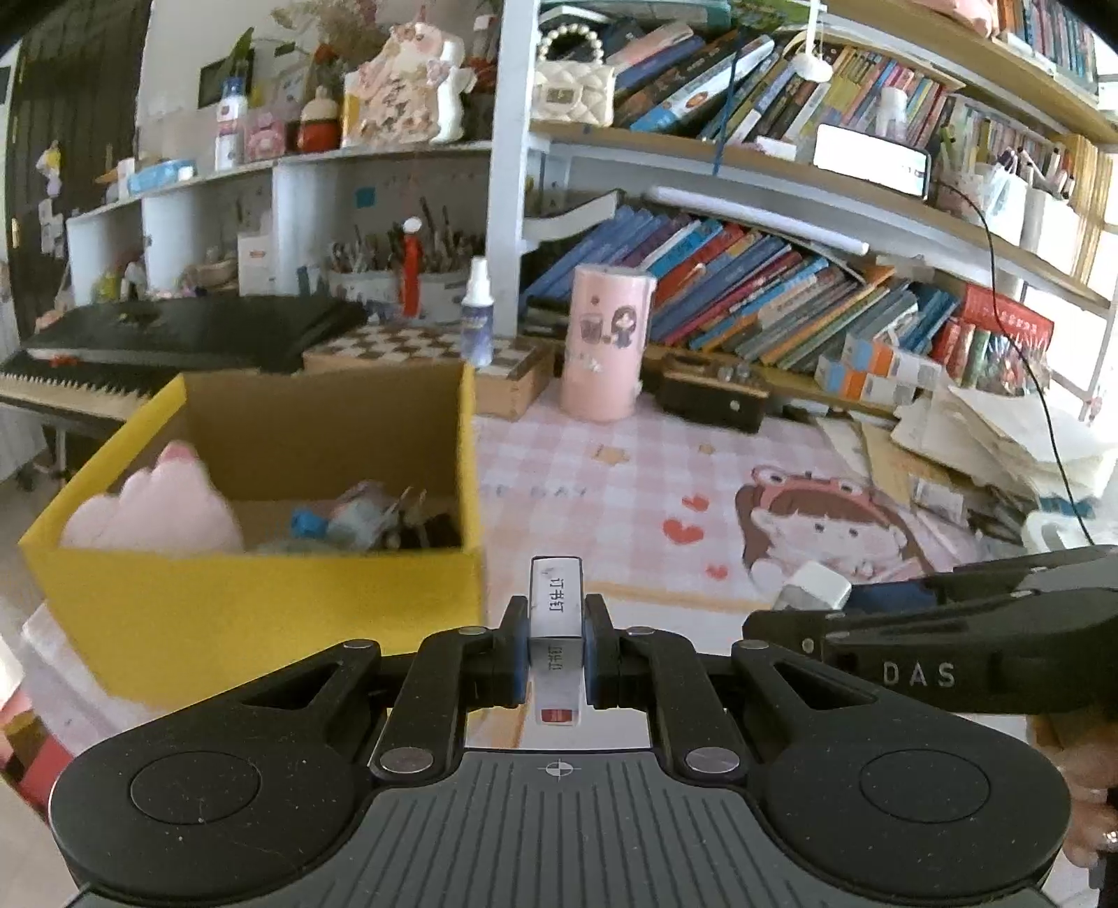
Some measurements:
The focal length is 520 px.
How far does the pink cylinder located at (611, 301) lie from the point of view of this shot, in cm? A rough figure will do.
The camera is 50 centimeters from the pink cylinder located at (611, 301).
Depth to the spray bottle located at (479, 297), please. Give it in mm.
Around 512 millimeters.
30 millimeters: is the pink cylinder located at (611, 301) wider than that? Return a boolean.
true
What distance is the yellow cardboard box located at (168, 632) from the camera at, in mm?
Around 183 millimeters.
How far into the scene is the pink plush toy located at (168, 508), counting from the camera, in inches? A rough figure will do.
8 inches from the camera.
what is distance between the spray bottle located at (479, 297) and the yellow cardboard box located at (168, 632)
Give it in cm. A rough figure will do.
Estimated: 43 centimeters.
